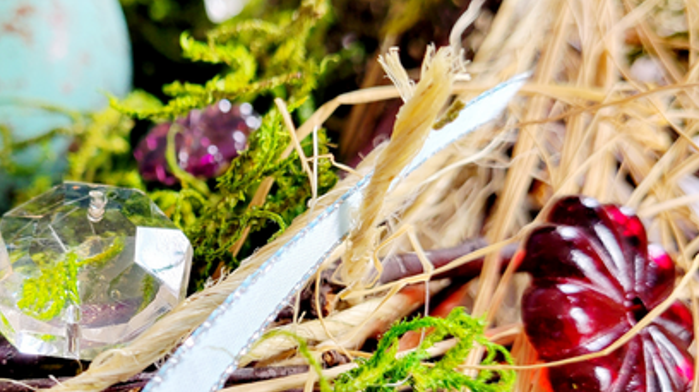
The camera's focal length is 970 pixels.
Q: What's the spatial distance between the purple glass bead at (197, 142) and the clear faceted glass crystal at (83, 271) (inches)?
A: around 0.8 in
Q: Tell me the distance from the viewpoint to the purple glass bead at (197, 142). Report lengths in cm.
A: around 7.6 cm
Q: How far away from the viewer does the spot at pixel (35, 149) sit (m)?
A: around 0.081 m
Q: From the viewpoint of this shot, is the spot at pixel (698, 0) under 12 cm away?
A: yep
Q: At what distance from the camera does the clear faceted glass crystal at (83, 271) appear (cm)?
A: around 5.9 cm
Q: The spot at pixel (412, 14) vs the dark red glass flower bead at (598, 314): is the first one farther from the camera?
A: yep
